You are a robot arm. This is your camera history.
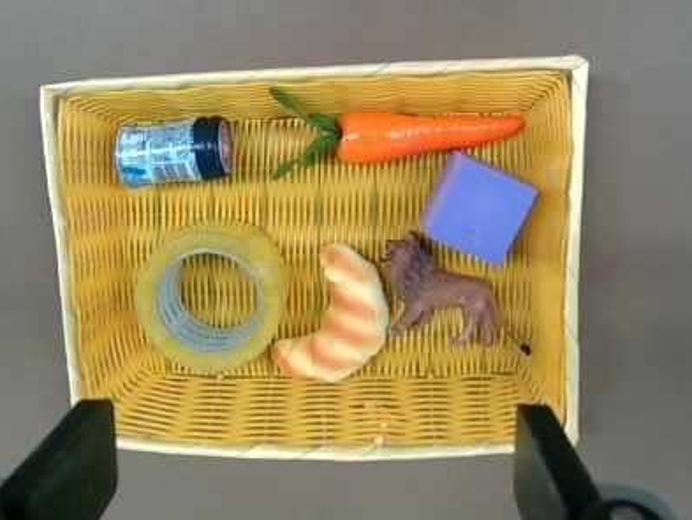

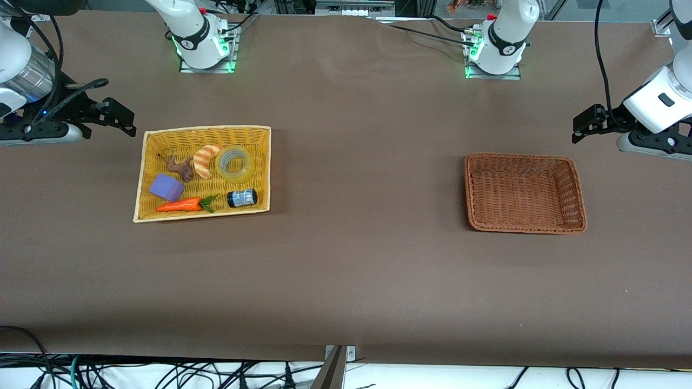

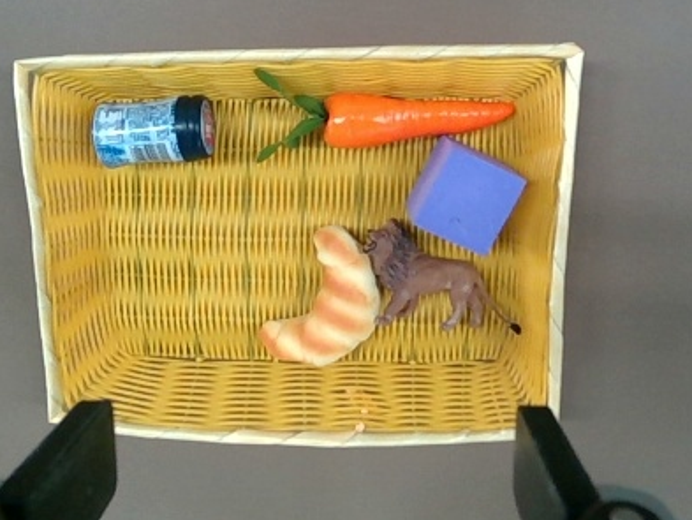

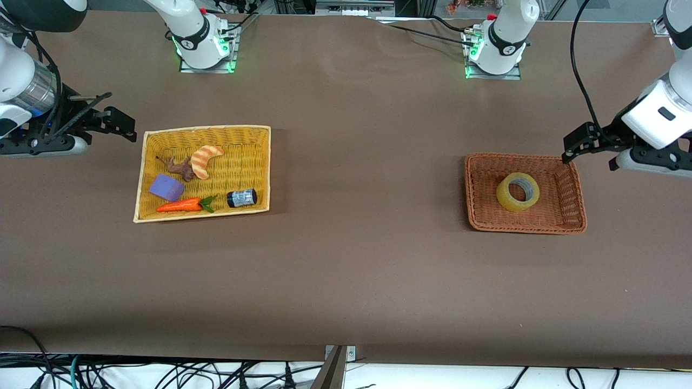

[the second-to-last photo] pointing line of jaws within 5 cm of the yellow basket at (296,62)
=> no
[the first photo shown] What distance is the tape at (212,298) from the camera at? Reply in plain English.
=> Around 57.0 cm.
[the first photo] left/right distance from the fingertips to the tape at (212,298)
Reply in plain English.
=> 11.5 cm to the left, roughly.
